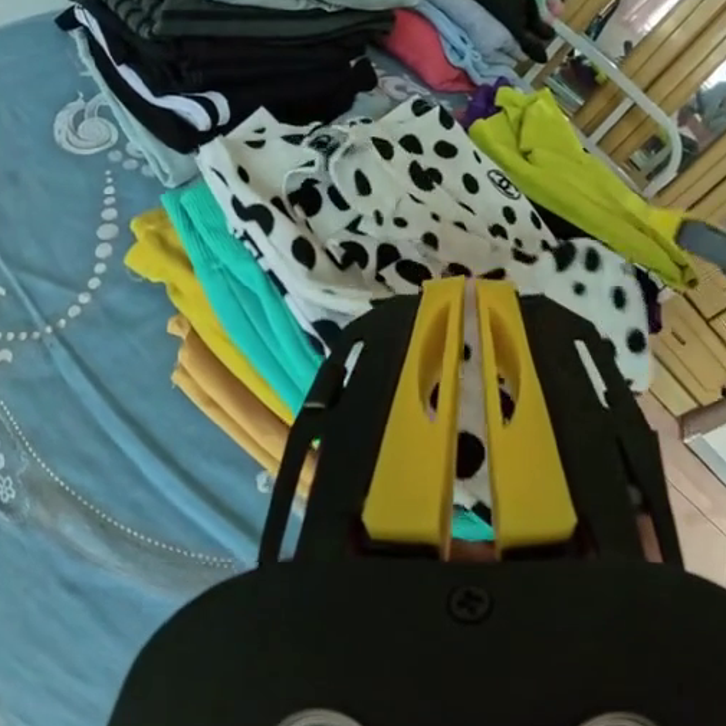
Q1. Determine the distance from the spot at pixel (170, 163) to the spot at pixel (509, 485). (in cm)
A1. Around 49.0 centimeters.

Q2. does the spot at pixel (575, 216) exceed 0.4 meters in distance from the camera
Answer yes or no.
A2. Yes

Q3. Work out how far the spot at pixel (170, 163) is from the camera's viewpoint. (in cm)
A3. Estimated at 41.0 centimeters.

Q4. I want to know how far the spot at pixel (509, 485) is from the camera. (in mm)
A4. Depth: 69 millimeters.

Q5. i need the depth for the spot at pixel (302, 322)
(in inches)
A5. I'd estimate 10.4 inches.

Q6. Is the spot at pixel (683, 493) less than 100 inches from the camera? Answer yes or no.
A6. Yes

